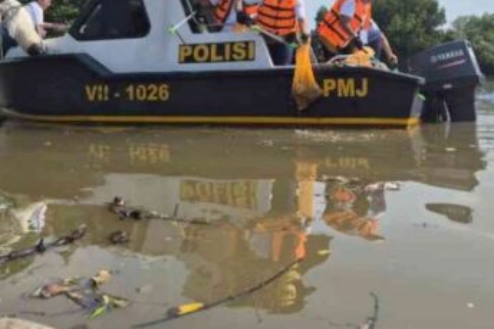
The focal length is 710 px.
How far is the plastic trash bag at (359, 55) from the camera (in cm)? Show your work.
Endpoints: (346, 57), (374, 57)
Physical size: about 34.7 cm
Size in the image = 374 - 346 = 28 px
Depth = focal length * physical size / size in the image = 710 * 34.7 / 28 = 879.9 cm
